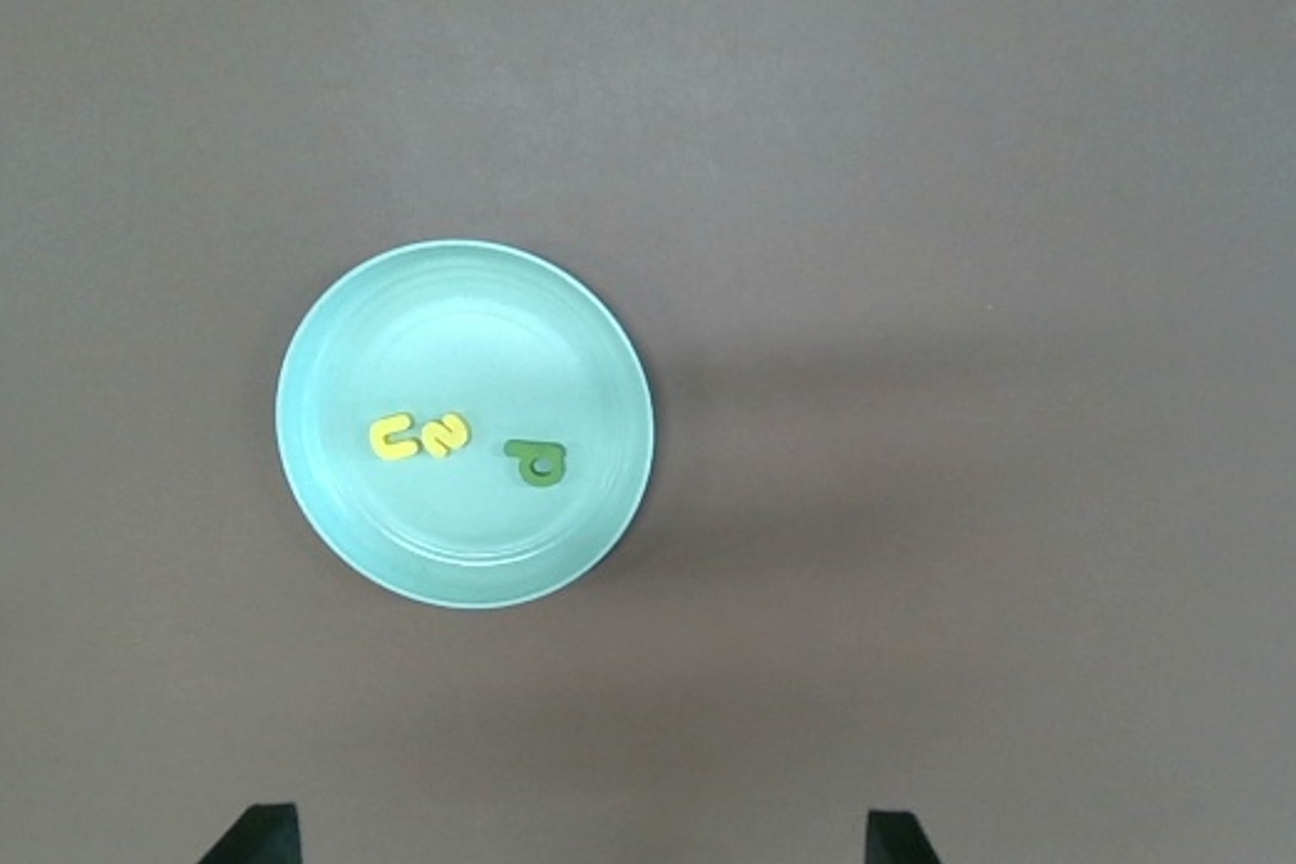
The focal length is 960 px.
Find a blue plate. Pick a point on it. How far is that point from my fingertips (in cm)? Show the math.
Where the fingertips would meet: at (593, 835), depth ≈ 16.4 cm
Blue plate: at (465, 430), depth ≈ 52.4 cm
Ahead = object depth − fingertip depth = 52.4 − 16.4 = 36.0 cm
Right of the fingertips ≈ -9.3 cm
Down from the fingertips ≈ -9.0 cm
Total distance = √(ahead² + right² + down²) = √(36.0² + (-9.3)² + (-9.0)²) = 38.3 cm
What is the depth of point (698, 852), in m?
0.600
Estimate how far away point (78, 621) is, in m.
0.564
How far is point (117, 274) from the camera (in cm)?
51.2
